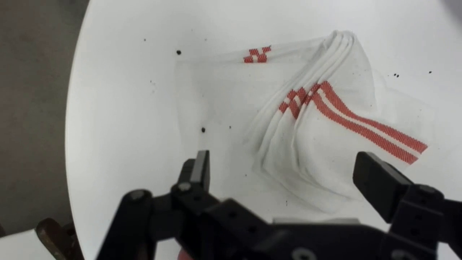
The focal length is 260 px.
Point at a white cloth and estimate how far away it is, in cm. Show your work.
Pixel: (332, 115)
Opposite edges: (254, 157), (361, 46)
Apparent span = √((361 - 254)² + (157 - 46)²) = 154 px
Actual span ≈ 15.1 cm
Distance = focal length · actual span / apparent span = 260 · 15.1 / 154 = 25.5 cm
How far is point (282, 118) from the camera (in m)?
0.26
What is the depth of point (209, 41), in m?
0.28
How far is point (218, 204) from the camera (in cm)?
9.9
